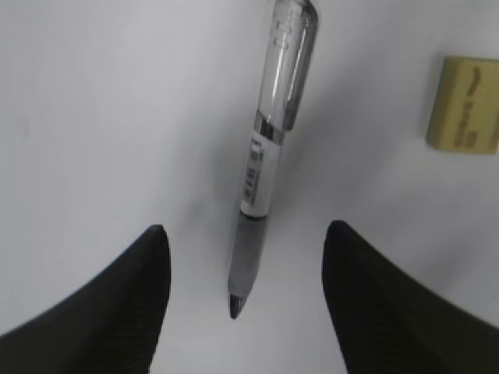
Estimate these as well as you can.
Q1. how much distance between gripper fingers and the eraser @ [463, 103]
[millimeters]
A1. Approximately 87 millimeters.

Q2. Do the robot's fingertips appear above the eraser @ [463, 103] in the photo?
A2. No.

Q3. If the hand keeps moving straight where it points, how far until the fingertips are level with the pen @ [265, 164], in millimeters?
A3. Approximately 30 millimeters.

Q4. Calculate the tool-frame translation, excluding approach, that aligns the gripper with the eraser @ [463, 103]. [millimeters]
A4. Right by 73 millimeters; up by 41 millimeters.

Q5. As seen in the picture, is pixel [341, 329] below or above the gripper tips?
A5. Below.

